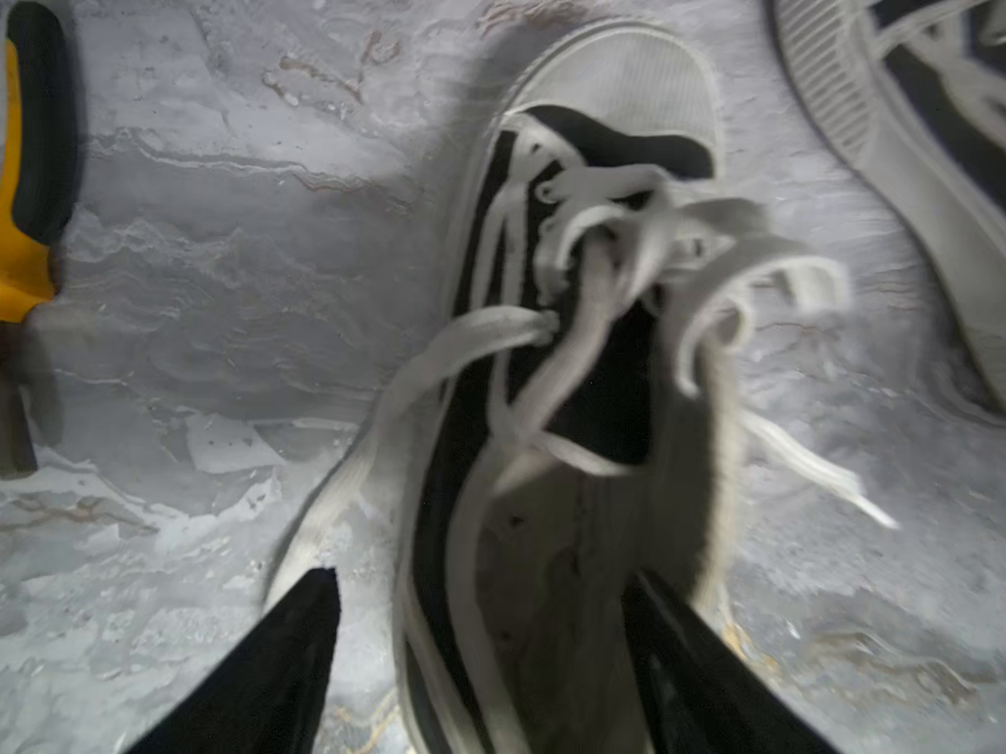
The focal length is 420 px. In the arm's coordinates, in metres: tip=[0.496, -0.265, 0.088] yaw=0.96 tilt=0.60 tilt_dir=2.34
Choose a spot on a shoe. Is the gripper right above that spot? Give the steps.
Shoe: at (948, 92)
Going straight down, the gripper lands at: (461, 518)
Gap right in the picture ~ 0.170 m
Gap up in the picture ~ 0.143 m
Picture right, in the arm's axes = (cos(yaw), sin(yaw)) = (cos(0.96), sin(0.96)) = (0.574, 0.819)
Picture up, in the arm's axes = (-sin(yaw), cos(yaw)) = (-0.819, 0.574)
Move = gap right * picture right + gap up * picture up = 0.170 * (0.574, 0.819) + 0.143 * (-0.819, 0.574) = (-0.020, 0.221) m
Target = tip + move = (0.496, -0.265) + (-0.020, 0.221) = (0.476, -0.044) m
Length of the move = sqrt((-0.020)**2 + 0.221**2) = 0.222 m
Lined up (within 0.02 m)? 0.222 >= 0.02, so no
